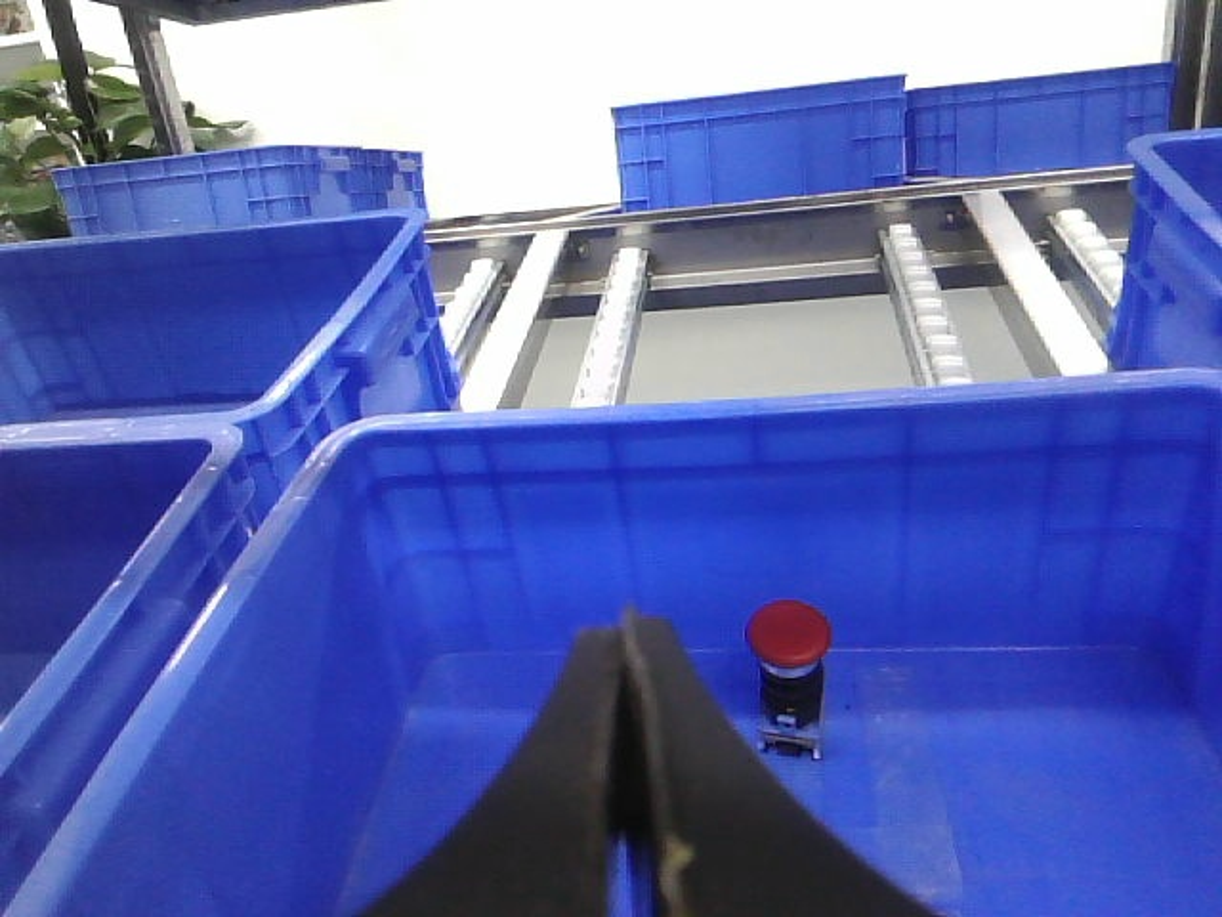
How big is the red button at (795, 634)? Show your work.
Real size ≈ 3.8 cm
Edge pixels: (747, 634), (831, 634)
Apparent size = 831 − 747 = 84 px
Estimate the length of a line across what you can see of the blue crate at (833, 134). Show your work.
Real size ≈ 42.2 cm
Edge pixels: (619, 159), (904, 129)
Apparent size = √((904 − 619)² + (159 − 129)²) = 287 px
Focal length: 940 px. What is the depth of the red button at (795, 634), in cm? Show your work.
Distance from the camera = focal length × real size / apparent size = 940 × 3.8 / 84 = 42.5 cm
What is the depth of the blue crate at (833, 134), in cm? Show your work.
Distance from the camera = focal length × real size / apparent size = 940 × 42.2 / 287 = 138.2 cm
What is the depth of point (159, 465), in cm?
50.4
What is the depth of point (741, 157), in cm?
143.1
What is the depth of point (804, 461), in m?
0.452
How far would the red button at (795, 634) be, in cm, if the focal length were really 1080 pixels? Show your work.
Distance from the camera = focal length × real size / apparent size = 1080 × 3.8 / 84 = 48.9 cm
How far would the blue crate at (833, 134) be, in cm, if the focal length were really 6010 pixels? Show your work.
Distance from the camera = focal length × real size / apparent size = 6010 × 42.2 / 287 = 883.7 cm
